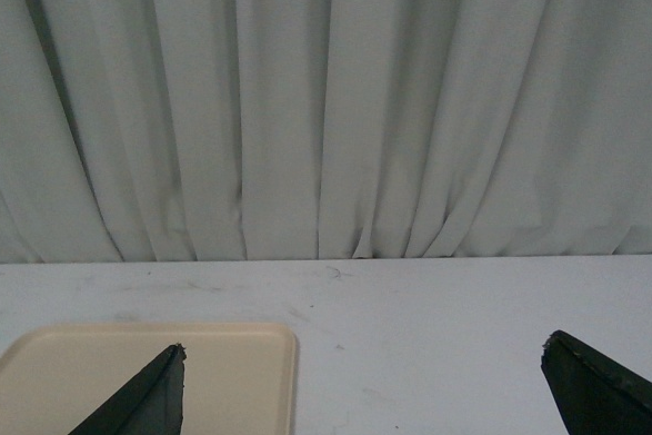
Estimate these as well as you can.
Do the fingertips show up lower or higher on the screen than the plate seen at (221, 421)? The fingertips are higher in the camera image.
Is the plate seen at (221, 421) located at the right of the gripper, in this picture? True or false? False.
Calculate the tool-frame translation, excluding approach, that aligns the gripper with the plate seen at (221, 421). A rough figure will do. Move 0.09 m to the left and 0.26 m down.
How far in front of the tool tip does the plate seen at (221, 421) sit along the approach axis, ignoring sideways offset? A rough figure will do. Looks like 0.19 m.
